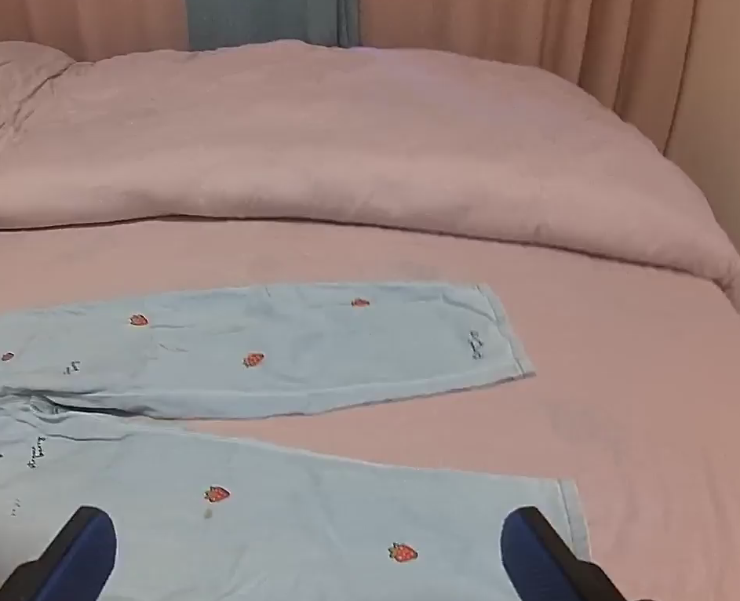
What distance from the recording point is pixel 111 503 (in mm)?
293

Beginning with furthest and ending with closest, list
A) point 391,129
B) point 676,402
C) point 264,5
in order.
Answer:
point 264,5 > point 391,129 > point 676,402

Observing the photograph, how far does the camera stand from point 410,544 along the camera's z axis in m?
0.30

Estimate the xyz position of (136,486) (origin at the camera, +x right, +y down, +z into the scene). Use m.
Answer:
(-0.174, 0.136, 0.308)

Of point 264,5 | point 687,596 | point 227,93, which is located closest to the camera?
point 687,596

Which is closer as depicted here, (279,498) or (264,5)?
(279,498)

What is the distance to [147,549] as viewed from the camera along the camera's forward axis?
0.27 m

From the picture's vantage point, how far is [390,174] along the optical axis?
0.58 m

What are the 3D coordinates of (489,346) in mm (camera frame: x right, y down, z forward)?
(116, 42, 454)

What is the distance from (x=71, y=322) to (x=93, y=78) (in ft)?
2.77

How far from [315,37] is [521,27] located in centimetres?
52.8

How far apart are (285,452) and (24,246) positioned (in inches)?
20.55

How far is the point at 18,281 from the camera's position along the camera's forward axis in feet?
1.63

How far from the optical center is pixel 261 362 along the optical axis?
41.7 cm

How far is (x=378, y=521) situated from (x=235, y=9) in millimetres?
1262

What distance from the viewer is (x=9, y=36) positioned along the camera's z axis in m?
1.03

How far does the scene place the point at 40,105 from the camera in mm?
859

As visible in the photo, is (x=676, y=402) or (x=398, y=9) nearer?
(x=676, y=402)

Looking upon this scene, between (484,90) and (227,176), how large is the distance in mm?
601

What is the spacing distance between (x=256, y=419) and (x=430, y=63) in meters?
0.93

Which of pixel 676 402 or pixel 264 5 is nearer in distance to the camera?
pixel 676 402

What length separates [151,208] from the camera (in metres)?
0.58

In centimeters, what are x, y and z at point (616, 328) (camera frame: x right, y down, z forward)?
(27.9, 2.1, 48.9)
